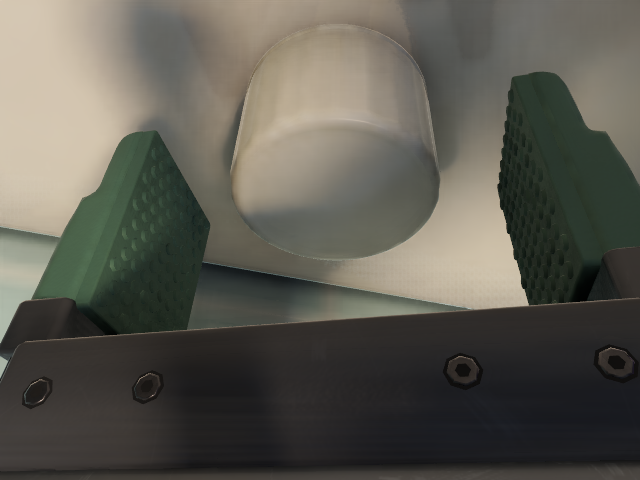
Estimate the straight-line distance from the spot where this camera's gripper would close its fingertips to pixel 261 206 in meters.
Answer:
0.024

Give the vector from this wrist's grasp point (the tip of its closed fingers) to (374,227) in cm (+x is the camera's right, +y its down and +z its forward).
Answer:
(1.1, 1.7, 1.0)

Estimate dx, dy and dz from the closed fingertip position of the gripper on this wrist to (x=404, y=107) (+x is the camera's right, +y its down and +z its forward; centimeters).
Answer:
(1.7, -1.2, -0.9)

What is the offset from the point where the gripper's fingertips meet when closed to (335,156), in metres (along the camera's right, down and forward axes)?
(-0.001, 0.000, -0.011)

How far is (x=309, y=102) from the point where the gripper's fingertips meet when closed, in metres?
0.021

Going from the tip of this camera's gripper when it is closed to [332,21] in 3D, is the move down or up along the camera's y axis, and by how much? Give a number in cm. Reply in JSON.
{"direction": "up", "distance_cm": 3.9}

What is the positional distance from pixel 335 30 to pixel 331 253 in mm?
64

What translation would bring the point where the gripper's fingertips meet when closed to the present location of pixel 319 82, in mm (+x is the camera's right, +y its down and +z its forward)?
(-4, -17, -12)

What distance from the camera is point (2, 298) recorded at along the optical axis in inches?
7.74

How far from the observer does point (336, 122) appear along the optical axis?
11.1cm

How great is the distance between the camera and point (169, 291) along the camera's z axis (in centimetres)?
12.0

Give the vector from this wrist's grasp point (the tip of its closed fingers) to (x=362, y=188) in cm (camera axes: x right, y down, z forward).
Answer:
(0.7, 0.7, -0.2)

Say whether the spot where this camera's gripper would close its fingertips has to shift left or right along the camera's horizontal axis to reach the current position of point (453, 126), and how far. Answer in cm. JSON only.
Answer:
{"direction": "right", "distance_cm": 4.0}

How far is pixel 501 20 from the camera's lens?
131 mm

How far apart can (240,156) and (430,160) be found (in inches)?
1.85

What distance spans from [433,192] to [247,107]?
55 mm

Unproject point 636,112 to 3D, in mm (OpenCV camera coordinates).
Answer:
(100, -40, 153)

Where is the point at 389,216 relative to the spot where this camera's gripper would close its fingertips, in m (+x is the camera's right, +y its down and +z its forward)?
(0.015, 0.014, 0.006)

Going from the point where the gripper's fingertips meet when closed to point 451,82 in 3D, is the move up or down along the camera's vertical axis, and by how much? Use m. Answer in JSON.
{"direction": "up", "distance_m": 0.027}

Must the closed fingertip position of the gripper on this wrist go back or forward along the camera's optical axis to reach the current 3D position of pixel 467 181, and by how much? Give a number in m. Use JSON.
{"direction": "forward", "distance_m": 0.049}
